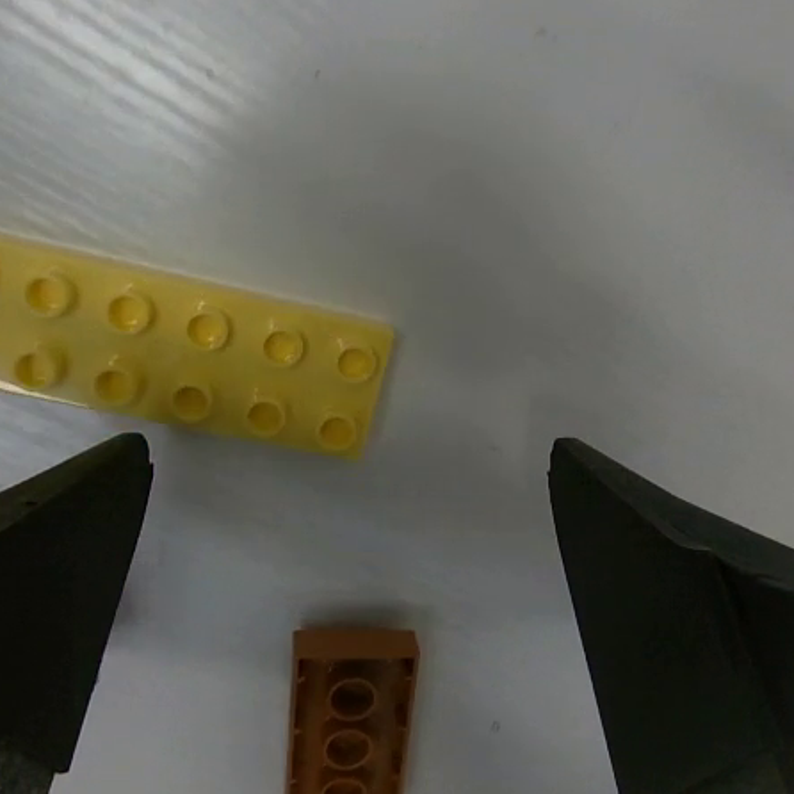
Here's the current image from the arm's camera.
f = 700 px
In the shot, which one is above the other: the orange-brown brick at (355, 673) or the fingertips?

the fingertips

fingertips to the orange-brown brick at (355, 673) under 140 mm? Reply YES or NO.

YES

